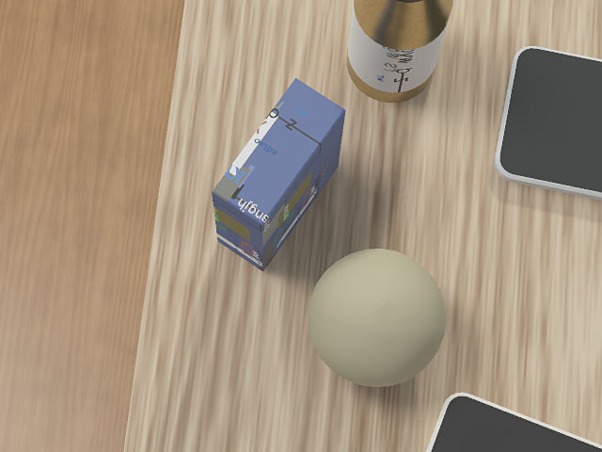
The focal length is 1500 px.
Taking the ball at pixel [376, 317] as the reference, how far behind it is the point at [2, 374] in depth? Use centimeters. 77.7 cm
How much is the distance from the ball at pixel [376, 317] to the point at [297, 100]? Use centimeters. 10.8 cm
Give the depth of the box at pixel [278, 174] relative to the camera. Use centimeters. 68.9 cm
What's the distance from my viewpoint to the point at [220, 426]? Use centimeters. 74.1 cm
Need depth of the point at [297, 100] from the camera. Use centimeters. 70.0 cm
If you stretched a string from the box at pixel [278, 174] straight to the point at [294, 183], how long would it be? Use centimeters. 0.9 cm
